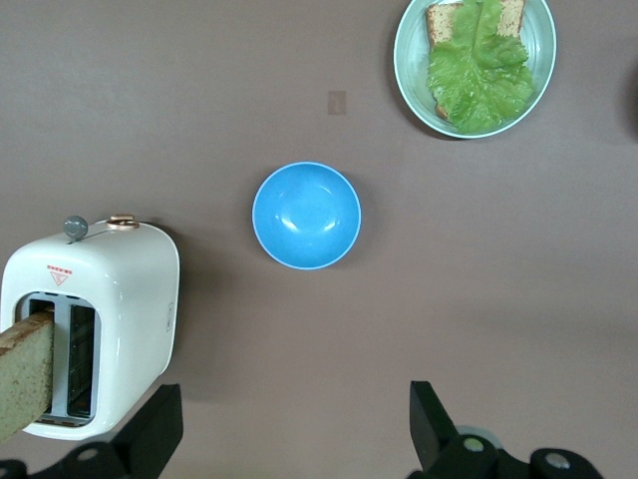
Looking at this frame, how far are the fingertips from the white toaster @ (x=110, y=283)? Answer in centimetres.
Distance is 30.8 centimetres.
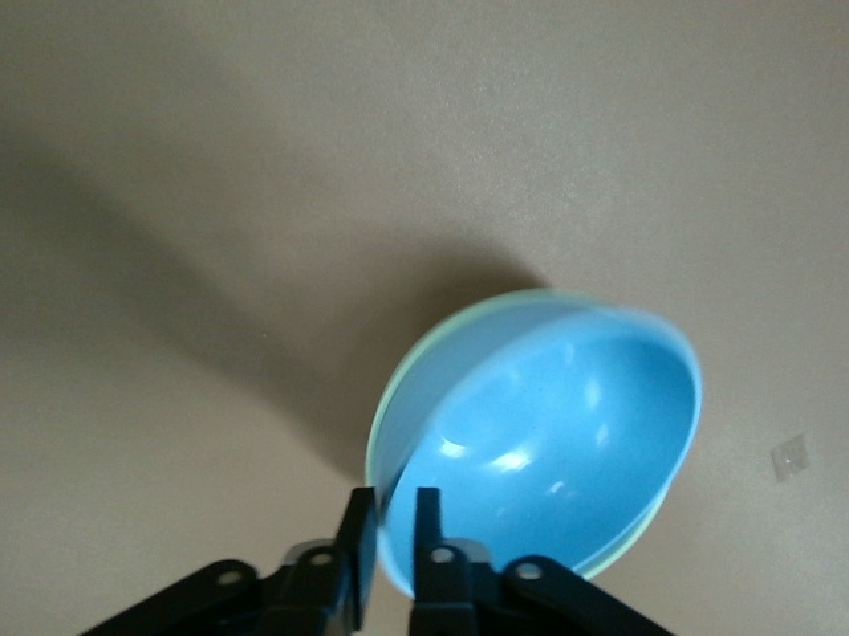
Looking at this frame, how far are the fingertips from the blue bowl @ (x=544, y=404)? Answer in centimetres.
Distance is 8.2 centimetres.
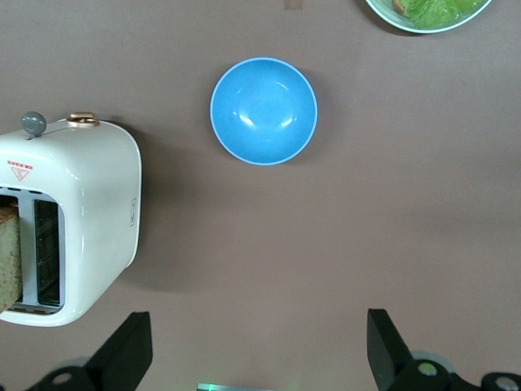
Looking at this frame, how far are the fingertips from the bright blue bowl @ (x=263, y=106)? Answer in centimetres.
Distance is 36.7 centimetres.
